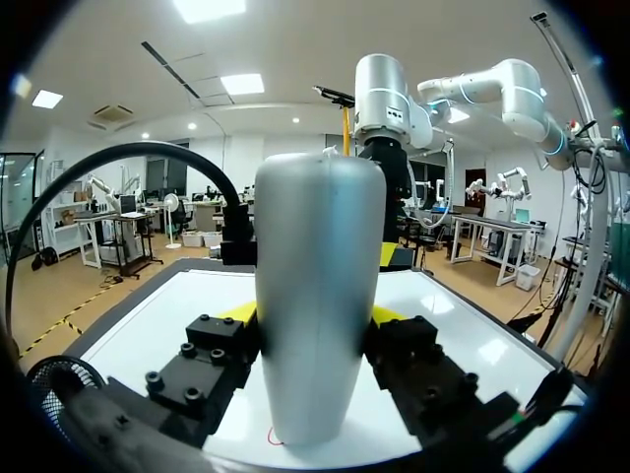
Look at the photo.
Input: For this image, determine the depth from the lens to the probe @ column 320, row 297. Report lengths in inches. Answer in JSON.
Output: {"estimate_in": 2.9}
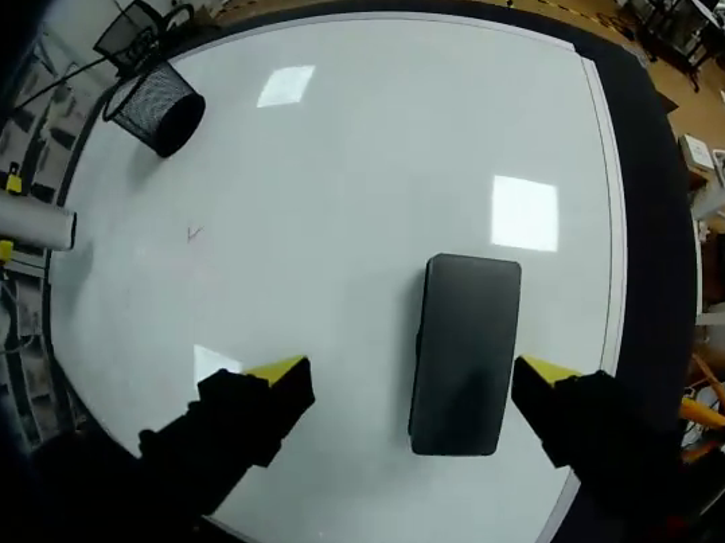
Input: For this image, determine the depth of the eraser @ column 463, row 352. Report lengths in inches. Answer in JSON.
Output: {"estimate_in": 5.0}
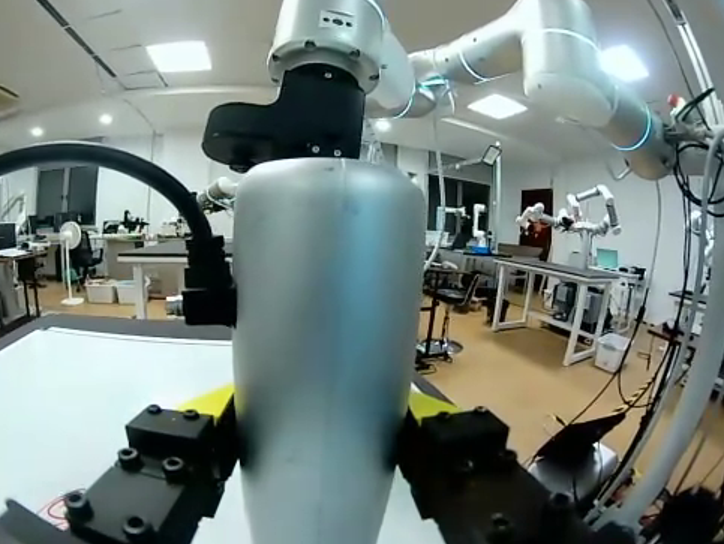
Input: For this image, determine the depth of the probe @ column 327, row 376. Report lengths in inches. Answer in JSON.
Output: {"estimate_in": 2.9}
